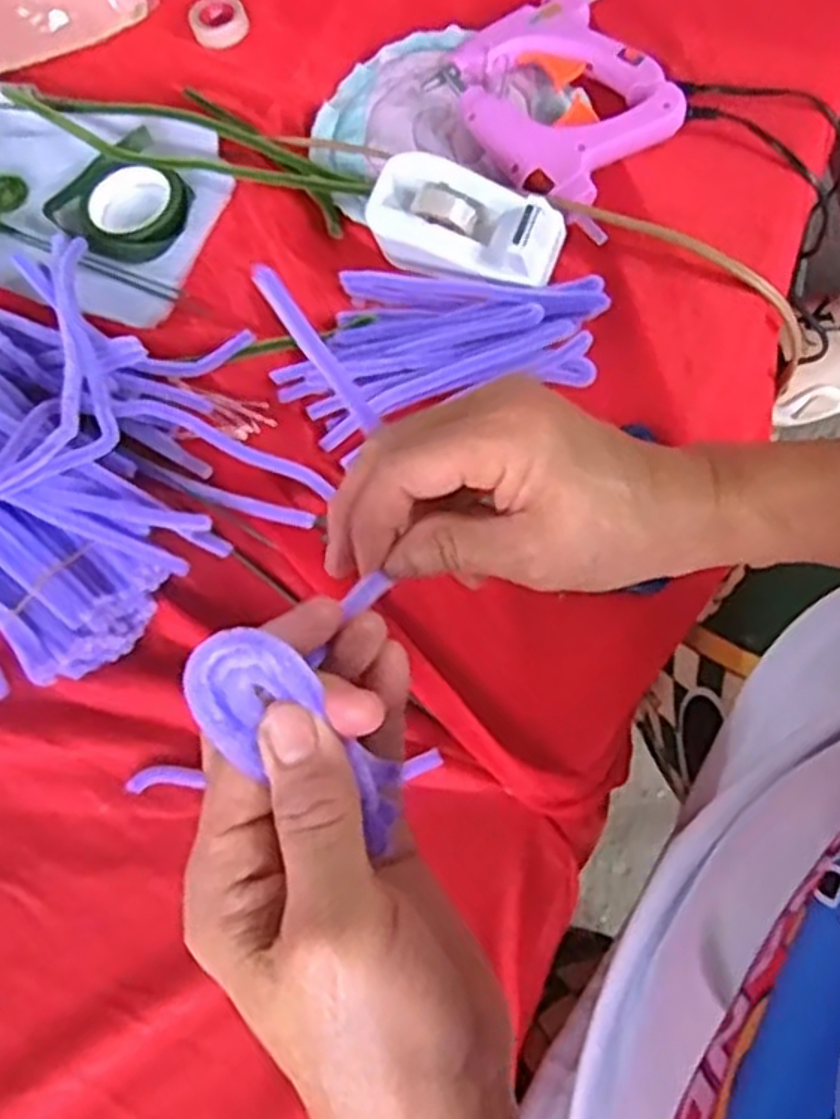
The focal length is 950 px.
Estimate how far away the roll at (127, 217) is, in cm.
55.6
